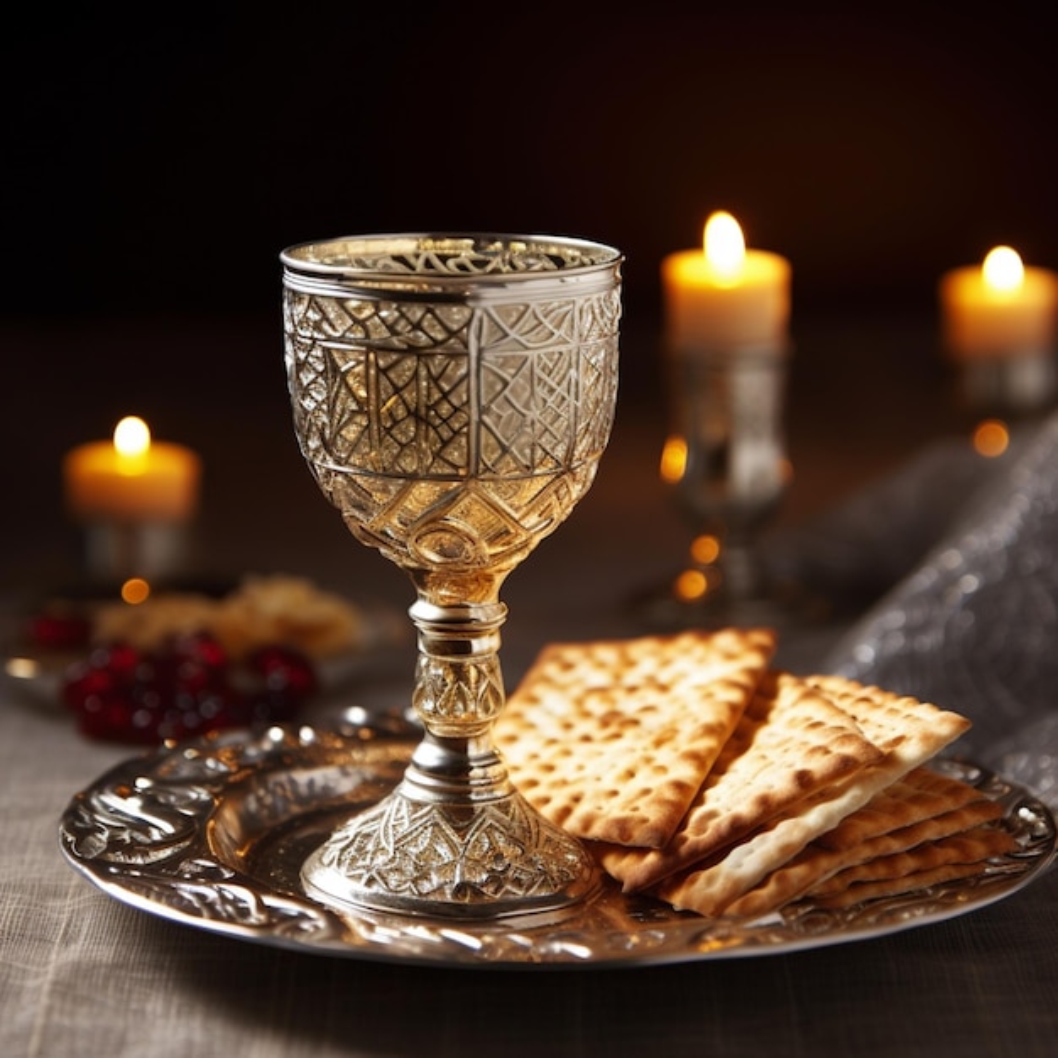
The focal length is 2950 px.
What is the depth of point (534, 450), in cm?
63.1
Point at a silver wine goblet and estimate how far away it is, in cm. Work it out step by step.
Position in the image: (453, 507)
Endpoints: (453, 234), (453, 913)
Span in the image = 913 - 234 = 679 px
True span ≈ 14.7 cm
Distance from the camera = focal length × true span / span in the image = 2950 × 14.7 / 679 = 63.9 cm
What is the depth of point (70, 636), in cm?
91.7
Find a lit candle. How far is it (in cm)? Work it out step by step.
Position in the image: (725, 293)
Endpoints: (661, 272), (788, 311)
Span in the image = √((788 - 661)² + (311 - 272)²) = 133 px
True span ≈ 4.6 cm
Distance from the camera = focal length × true span / span in the image = 2950 × 4.6 / 133 = 102.0 cm
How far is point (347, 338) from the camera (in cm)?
62.5
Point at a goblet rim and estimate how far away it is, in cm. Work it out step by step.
Position in the image: (431, 278)
Endpoints: (283, 264), (621, 261)
Span in the image = √((621 - 283)² + (264 - 261)²) = 338 px
True span ≈ 7.5 cm
Distance from the camera = focal length × true span / span in the image = 2950 × 7.5 / 338 = 65.5 cm
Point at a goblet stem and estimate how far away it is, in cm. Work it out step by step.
Position in the image: (452, 800)
Endpoints: (445, 911), (465, 604)
Span in the image = √((465 - 445)² + (911 - 604)²) = 308 px
True span ≈ 6.9 cm
Distance from the camera = focal length × true span / span in the image = 2950 × 6.9 / 308 = 66.1 cm
